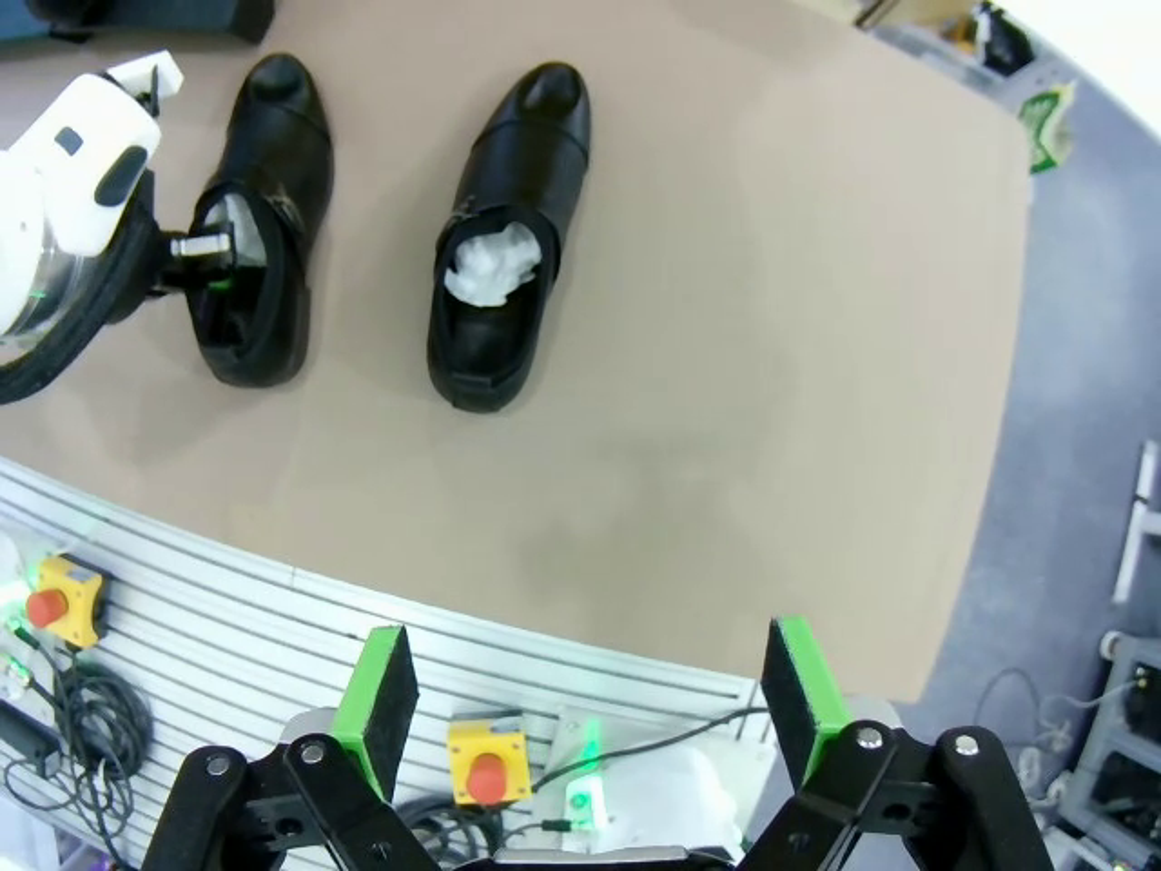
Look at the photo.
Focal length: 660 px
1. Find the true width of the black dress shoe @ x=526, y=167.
2.9 inches
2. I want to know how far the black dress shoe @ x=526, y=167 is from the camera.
16.1 inches
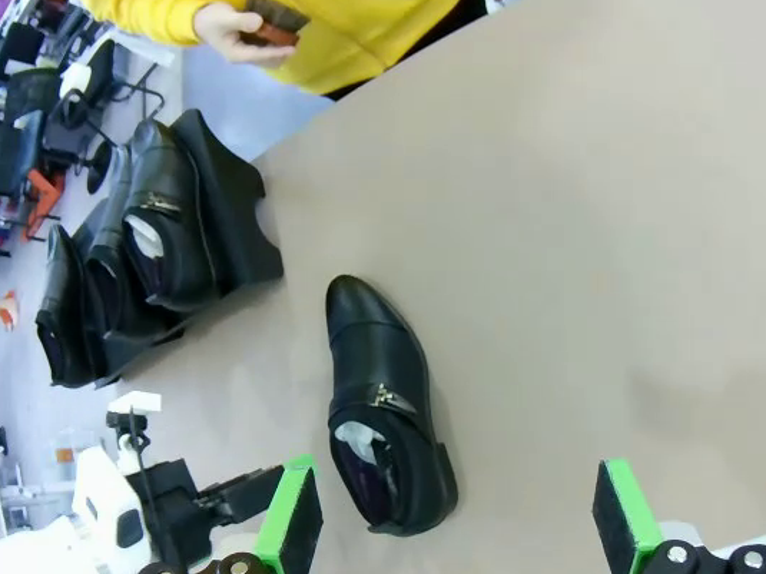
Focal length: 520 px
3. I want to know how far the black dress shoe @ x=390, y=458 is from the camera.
17.4 inches
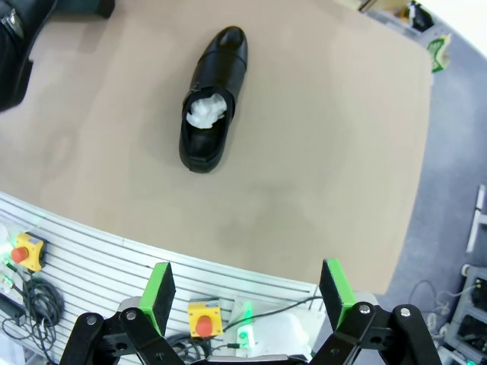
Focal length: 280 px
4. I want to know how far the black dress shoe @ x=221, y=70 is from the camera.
16.2 inches
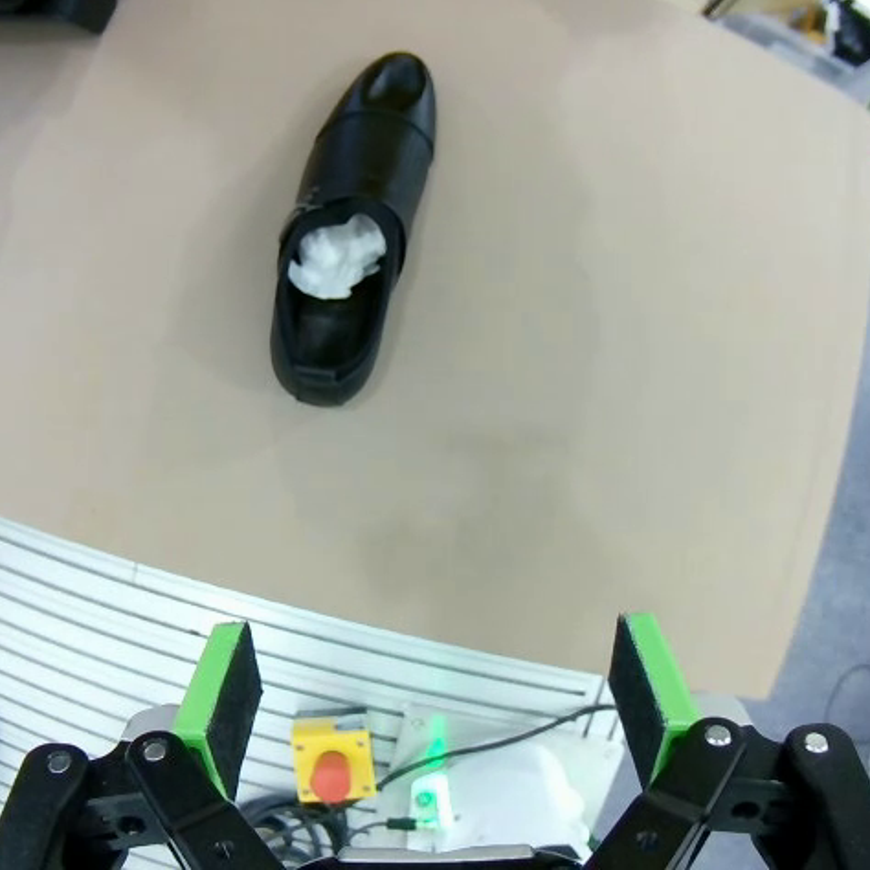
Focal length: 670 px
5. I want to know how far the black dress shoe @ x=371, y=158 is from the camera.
16.2 inches
